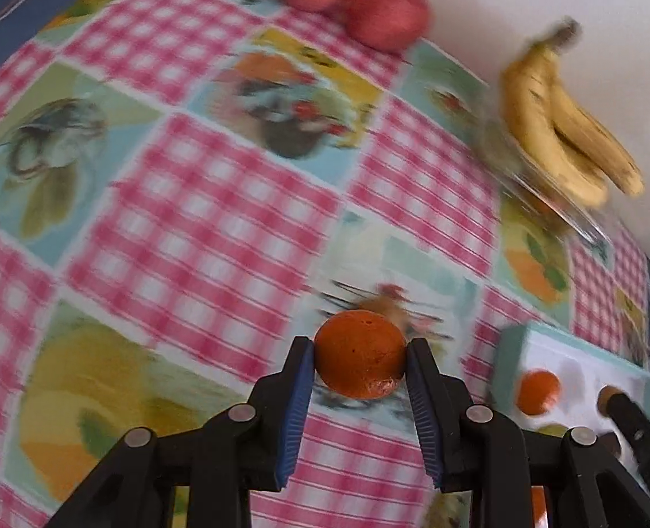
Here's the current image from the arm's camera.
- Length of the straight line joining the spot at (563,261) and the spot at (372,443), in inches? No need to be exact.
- About 10 in
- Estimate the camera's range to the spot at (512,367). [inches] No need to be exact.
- About 8 in
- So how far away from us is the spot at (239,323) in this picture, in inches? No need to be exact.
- About 7 in
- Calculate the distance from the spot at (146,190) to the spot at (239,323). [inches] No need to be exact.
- About 4 in
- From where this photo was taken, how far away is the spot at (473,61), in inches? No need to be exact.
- About 13 in
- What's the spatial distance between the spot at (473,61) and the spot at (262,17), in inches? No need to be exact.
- About 9 in
